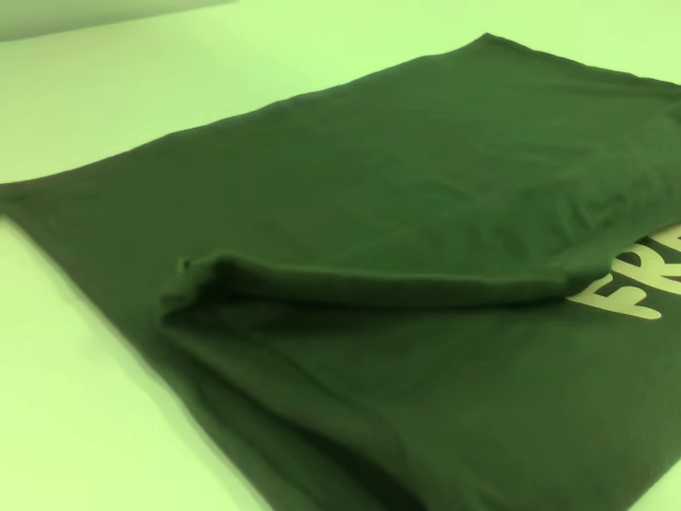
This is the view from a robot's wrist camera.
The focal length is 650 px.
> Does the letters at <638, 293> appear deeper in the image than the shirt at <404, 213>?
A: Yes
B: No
B
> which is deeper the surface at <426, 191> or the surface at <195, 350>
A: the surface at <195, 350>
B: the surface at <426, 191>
B
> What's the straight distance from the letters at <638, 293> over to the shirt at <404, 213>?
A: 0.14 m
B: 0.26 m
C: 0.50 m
A
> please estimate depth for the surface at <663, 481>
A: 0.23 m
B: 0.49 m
A
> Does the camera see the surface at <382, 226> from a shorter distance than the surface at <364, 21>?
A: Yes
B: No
A
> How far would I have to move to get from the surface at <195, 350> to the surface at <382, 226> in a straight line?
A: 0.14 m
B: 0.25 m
A
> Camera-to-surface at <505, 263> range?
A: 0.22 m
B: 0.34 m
B
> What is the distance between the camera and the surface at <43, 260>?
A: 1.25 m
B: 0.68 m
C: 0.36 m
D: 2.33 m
C
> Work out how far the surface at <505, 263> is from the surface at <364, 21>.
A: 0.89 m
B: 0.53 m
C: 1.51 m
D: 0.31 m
B
